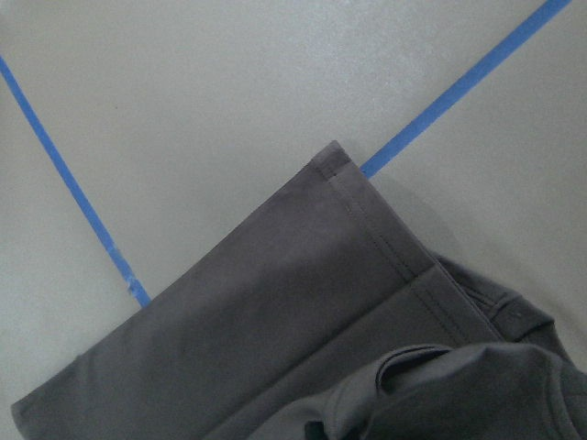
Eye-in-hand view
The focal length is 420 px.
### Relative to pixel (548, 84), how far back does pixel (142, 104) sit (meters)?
0.097 m

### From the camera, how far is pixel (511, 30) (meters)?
0.257 m

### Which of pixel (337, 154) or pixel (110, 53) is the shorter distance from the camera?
pixel (337, 154)

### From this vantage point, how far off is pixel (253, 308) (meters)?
0.290 m

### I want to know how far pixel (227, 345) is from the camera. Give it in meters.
0.293 m

